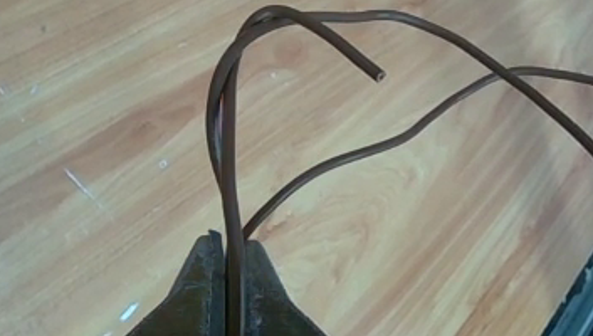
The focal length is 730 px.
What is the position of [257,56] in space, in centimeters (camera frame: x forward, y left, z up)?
(29.9, 1.7, 4.6)

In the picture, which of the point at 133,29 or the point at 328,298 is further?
the point at 328,298

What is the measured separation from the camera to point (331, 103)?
33.6cm

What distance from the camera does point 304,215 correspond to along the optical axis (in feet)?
1.052

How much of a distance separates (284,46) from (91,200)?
115mm

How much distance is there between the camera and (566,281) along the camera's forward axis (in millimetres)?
541

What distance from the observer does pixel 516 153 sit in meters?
0.479

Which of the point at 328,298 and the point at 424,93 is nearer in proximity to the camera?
the point at 328,298

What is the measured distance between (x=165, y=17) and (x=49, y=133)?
6.4 cm

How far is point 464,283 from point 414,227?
0.065 m

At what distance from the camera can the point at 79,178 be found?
0.771 ft

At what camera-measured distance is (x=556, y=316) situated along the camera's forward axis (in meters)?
0.531

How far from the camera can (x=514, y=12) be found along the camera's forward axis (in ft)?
1.561

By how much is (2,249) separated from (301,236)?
0.456ft

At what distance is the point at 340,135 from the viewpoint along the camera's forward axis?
0.340 metres

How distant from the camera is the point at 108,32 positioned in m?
0.244

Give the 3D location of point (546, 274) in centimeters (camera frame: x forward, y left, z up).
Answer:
(51.4, -17.0, -7.3)

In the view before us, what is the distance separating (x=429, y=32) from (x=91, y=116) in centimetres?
21.9

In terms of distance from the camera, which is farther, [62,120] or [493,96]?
[493,96]

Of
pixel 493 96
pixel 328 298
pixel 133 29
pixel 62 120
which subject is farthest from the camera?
pixel 493 96

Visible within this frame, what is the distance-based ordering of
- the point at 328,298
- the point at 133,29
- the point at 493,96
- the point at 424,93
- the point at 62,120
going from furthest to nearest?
the point at 493,96 > the point at 424,93 > the point at 328,298 > the point at 133,29 > the point at 62,120

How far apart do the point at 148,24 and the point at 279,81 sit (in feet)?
0.232

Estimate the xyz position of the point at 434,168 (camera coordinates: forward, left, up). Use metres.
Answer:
(0.403, -0.074, 0.000)
